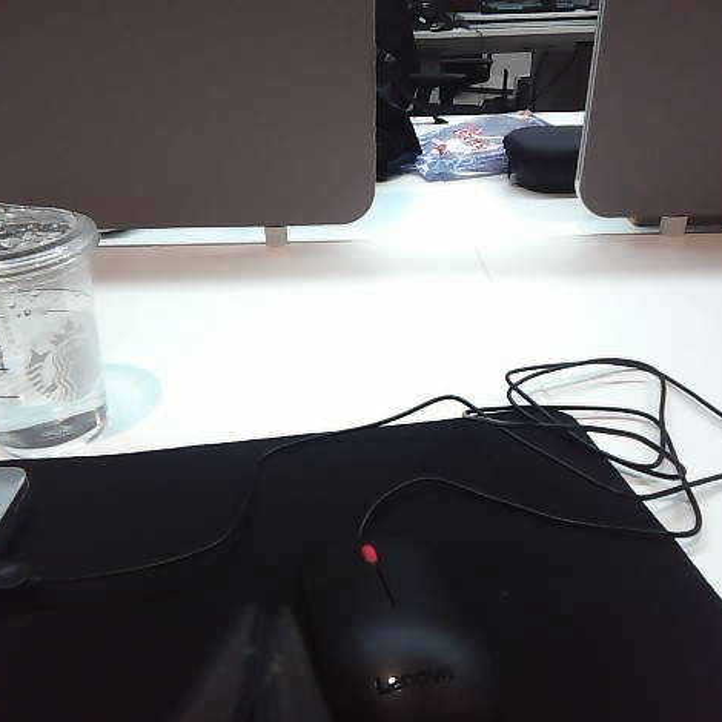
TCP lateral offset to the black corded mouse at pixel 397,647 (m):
right 0.028
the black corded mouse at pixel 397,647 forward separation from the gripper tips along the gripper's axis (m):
0.093
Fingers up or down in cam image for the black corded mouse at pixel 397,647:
down
